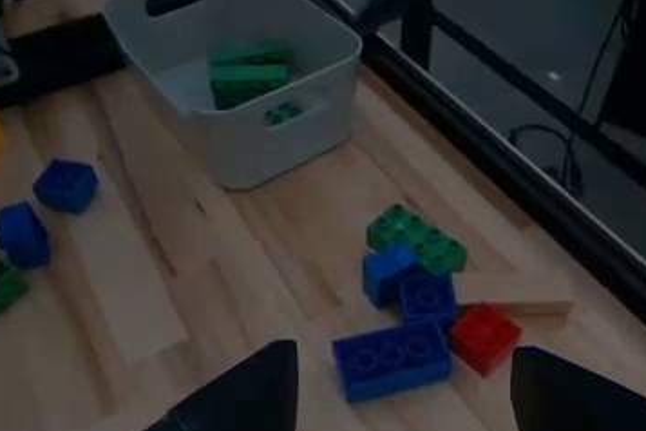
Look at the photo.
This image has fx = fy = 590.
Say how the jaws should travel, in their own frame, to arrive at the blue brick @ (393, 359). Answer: Right: 0.4in, down: 4.6in, forward: 8.1in
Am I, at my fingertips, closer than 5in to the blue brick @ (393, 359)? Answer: No
